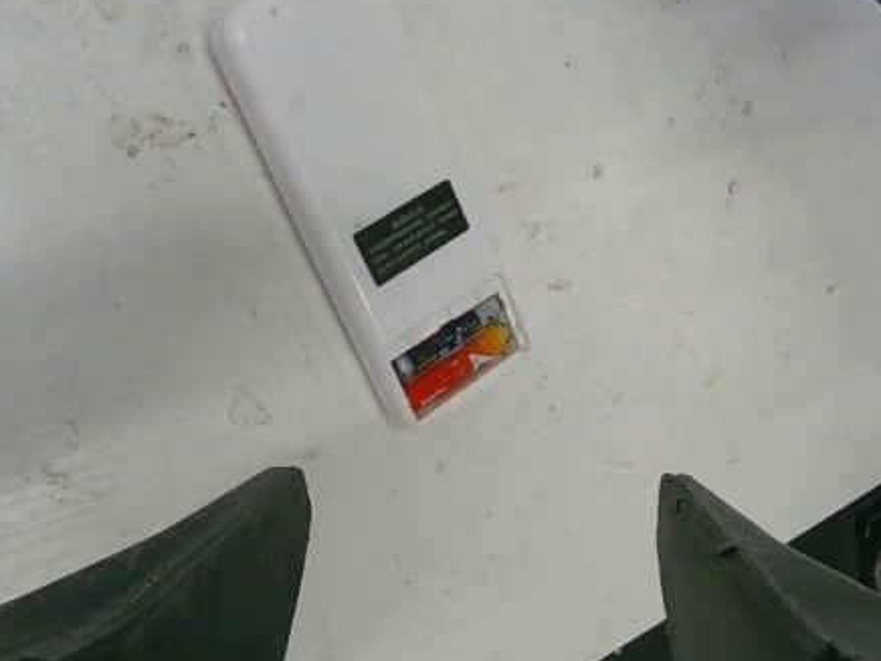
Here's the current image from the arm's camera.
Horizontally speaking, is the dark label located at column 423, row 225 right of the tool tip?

no

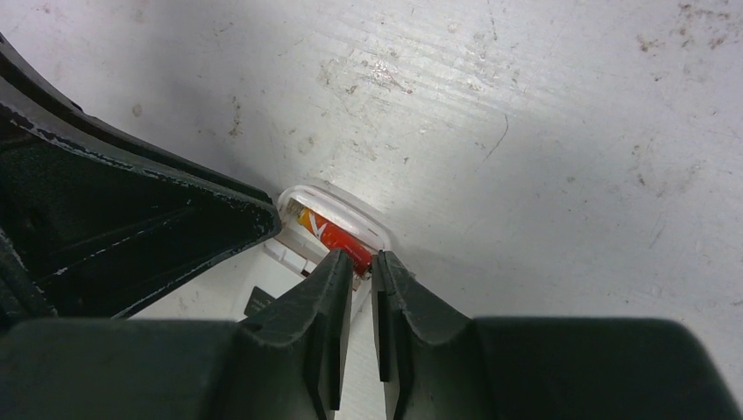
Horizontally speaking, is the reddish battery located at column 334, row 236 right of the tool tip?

no

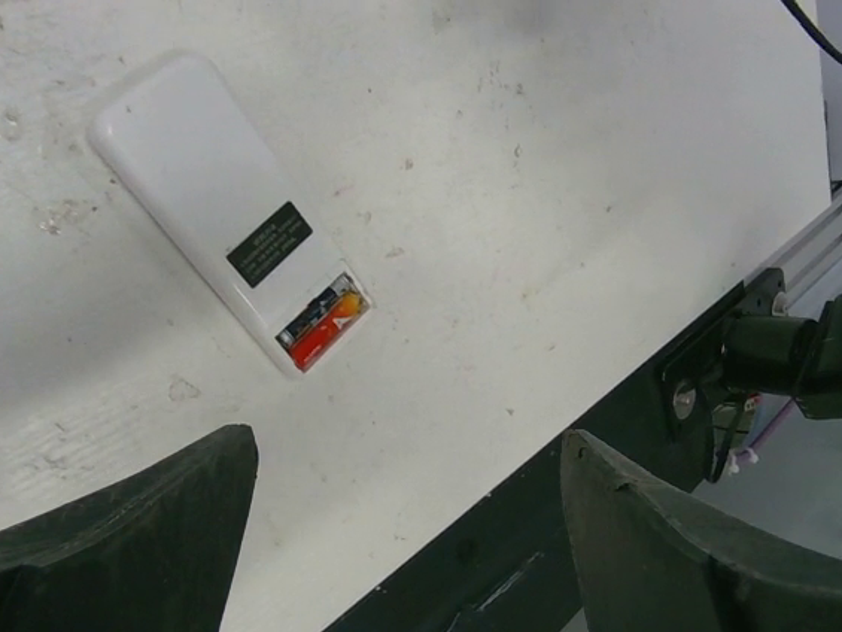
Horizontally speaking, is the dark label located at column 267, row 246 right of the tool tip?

no

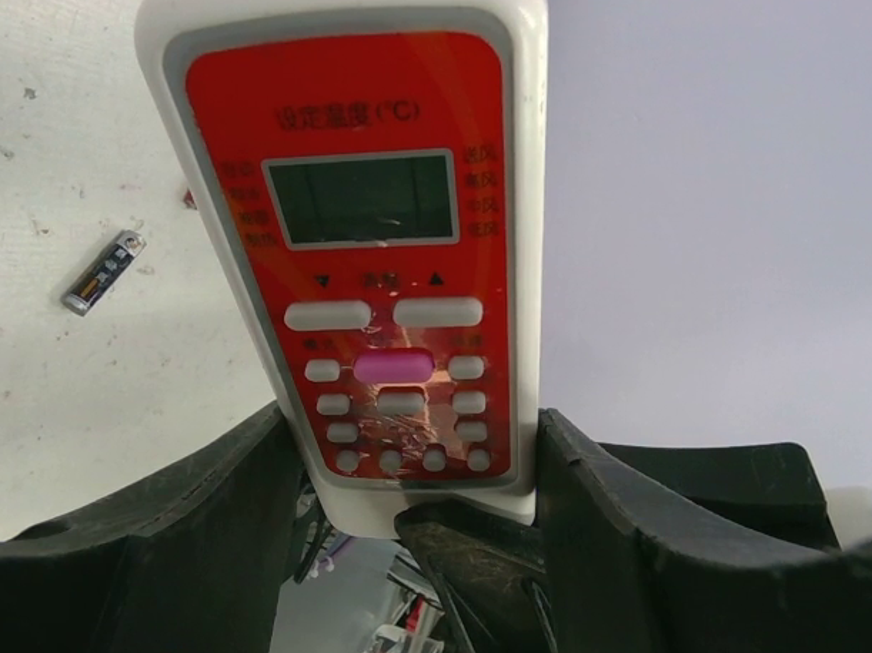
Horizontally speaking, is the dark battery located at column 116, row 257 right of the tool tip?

no

